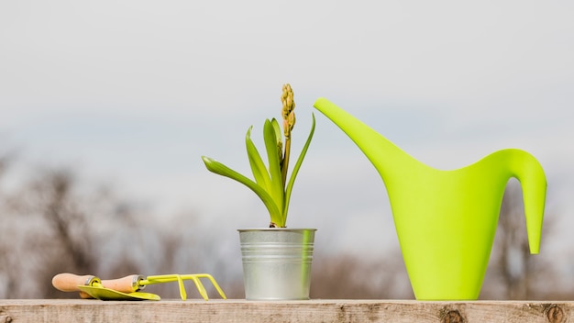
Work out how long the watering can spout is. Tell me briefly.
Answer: Maybe 17 cm.
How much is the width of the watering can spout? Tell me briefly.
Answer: The watering can spout: about 3 cm.
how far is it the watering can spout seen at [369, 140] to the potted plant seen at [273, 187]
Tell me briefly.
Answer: roughly 15 cm
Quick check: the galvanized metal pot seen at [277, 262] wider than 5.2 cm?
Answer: yep
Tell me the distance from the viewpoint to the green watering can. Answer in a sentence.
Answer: It's about 162 cm away.
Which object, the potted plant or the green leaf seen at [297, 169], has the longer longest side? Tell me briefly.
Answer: The potted plant, at its longest.
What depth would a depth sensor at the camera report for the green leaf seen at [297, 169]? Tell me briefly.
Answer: Approximately 166 cm.
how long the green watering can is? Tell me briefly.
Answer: Estimated 37 cm.
